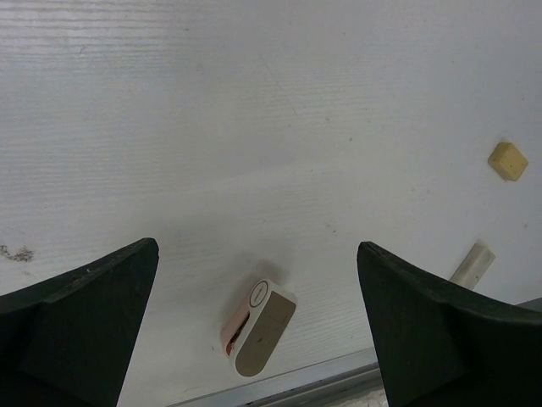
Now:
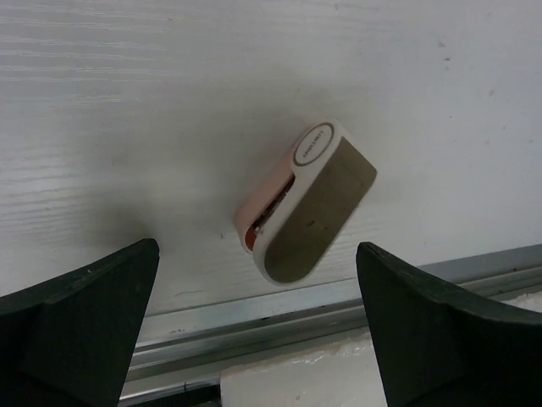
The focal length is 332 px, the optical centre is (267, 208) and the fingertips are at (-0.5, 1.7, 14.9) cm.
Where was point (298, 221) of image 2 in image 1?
[252, 340]
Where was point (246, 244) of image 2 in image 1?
[227, 353]
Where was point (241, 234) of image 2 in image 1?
[224, 347]
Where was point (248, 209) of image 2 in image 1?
[227, 330]
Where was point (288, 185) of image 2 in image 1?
[246, 318]
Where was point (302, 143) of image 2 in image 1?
[253, 292]
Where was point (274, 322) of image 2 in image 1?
[257, 405]
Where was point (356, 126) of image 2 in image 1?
[288, 274]
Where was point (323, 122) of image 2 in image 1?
[263, 280]
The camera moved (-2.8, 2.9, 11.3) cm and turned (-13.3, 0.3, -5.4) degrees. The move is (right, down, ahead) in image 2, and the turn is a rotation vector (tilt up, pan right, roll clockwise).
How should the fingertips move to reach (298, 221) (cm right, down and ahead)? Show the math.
In image 1: (252, 340)
Lens distortion: small
Corrected for the turn = (252, 340) rotated by (13.3, -0.3, 5.4) degrees = (243, 255)
Parallax in x = 243 - 298 = -55 px
Pixels from centre = 243 - 267 = -24 px
Depth = (focal length · move right - pixels from centre · move ahead) / parallax = (332 · (-2.8) - (-24) · 11.3) / (-55) = (-929.6 - (-271.2)) / (-55) = -658.4 / (-55) = 12.0 cm
Right of the camera = (x - centre x) · depth / focal length = (298 - 267) · 12.0 / 332 = 1.1 cm
Down from the camera = (y - centre y) · depth / focal length = (221 - 208) · 12.0 / 332 = 0.5 cm
From the fingertips = (right, down, depth) - fingertips = (1.1, 0.5, 12.0) - (-0.5, 1.7, 14.9) = (1.6, -1.2, -2.9) cm
Is that point where the fingertips would close? no
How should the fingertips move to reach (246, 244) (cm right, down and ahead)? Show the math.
In image 1: (227, 353)
Lens distortion: small
Corrected for the turn = (227, 353) rotated by (13.3, -0.3, 5.4) degrees = (219, 264)
Parallax in x = 219 - 246 = -27 px
Pixels from centre = 219 - 267 = -48 px
Depth = (focal length · move right - pixels from centre · move ahead) / parallax = (332 · (-2.8) - (-48) · 11.3) / (-27) = (-929.6 - (-542.4)) / (-27) = -387.2 / (-27) = 14.3 cm
Right of the camera = (x - centre x) · depth / focal length = (246 - 267) · 14.3 / 332 = -0.9 cm
Down from the camera = (y - centre y) · depth / focal length = (244 - 208) · 14.3 / 332 = 1.6 cm
From the fingertips = (right, down, depth) - fingertips = (-0.9, 1.6, 14.3) - (-0.5, 1.7, 14.9) = (-0.4, -0.1, -0.6) cm
Is that point where the fingertips would close? yes
